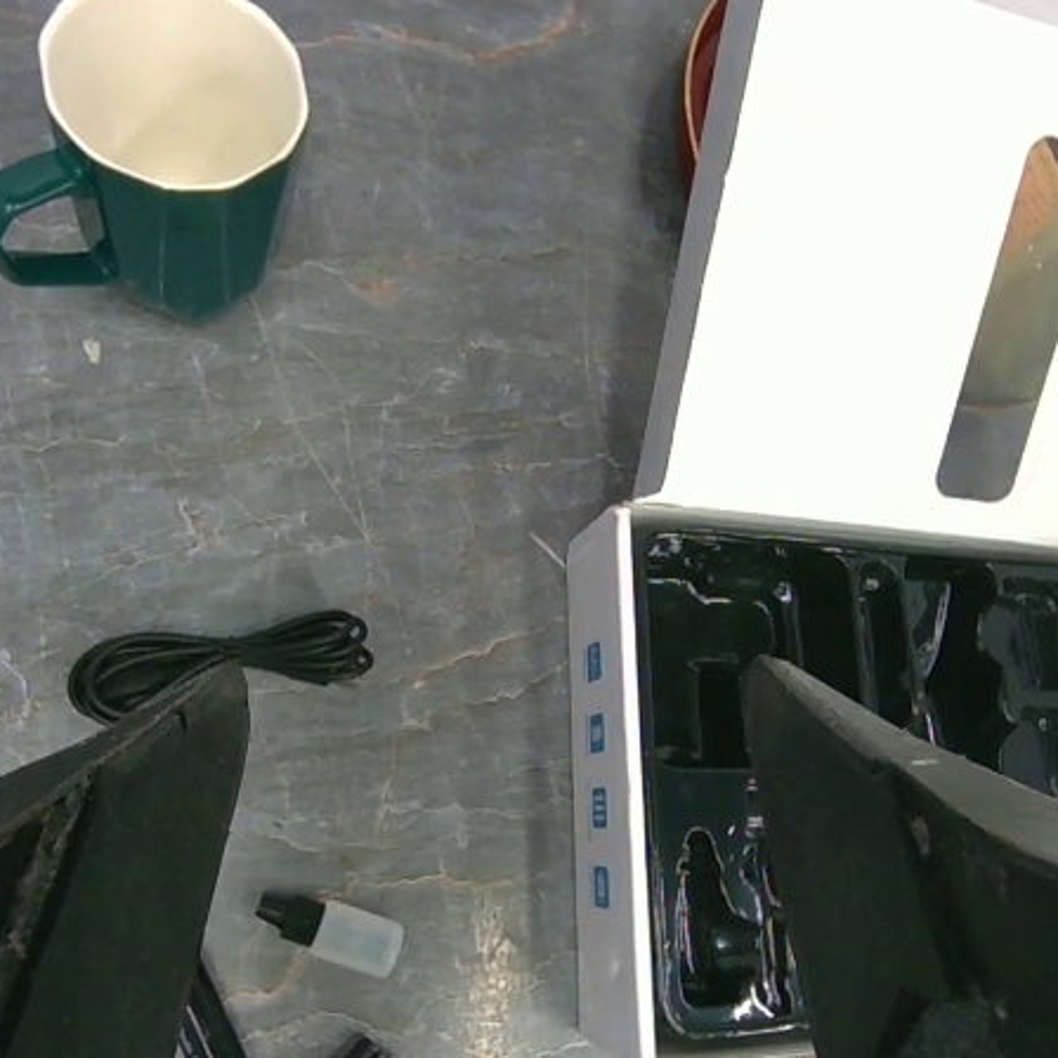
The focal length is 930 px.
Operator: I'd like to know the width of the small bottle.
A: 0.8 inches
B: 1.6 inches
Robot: A
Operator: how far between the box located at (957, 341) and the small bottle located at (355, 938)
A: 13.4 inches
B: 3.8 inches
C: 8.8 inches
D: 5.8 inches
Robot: A
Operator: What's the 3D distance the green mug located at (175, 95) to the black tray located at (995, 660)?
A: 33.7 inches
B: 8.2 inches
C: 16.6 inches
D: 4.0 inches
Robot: C
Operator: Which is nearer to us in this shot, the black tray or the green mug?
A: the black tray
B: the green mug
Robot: B
